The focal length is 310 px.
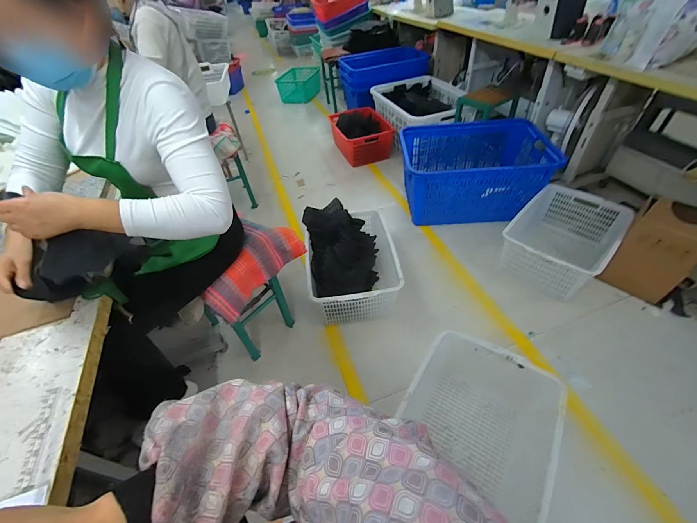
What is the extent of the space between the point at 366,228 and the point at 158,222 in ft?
3.64

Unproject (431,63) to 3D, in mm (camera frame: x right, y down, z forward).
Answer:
(661, -1579, 2446)

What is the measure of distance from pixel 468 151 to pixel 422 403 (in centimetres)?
153.4

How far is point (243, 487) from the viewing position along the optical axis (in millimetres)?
251

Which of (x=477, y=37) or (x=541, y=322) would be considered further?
(x=477, y=37)

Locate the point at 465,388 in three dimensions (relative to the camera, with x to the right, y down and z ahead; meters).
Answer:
(0.430, 0.465, 1.123)

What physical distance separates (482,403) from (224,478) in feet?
3.52

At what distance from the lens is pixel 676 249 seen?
1141 millimetres

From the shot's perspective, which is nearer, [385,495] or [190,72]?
[385,495]

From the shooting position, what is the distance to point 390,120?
2.23 metres

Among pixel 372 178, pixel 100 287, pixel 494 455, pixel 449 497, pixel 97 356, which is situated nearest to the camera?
pixel 449 497

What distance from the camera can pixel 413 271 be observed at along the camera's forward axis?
5.505 ft

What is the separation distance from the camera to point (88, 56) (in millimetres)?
565

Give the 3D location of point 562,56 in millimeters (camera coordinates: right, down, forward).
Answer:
(1037, -995, 1486)

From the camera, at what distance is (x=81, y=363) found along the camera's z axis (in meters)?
0.57

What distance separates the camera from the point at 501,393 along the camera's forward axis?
1024mm

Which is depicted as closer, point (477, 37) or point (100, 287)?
point (100, 287)

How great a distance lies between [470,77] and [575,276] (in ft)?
5.54

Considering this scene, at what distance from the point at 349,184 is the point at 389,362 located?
4.281 feet

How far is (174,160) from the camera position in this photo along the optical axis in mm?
622

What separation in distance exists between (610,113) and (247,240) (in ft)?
6.15

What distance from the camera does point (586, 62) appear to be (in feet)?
4.62

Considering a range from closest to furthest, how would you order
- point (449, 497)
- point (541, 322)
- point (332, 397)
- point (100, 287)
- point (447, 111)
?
point (449, 497) < point (332, 397) < point (100, 287) < point (541, 322) < point (447, 111)
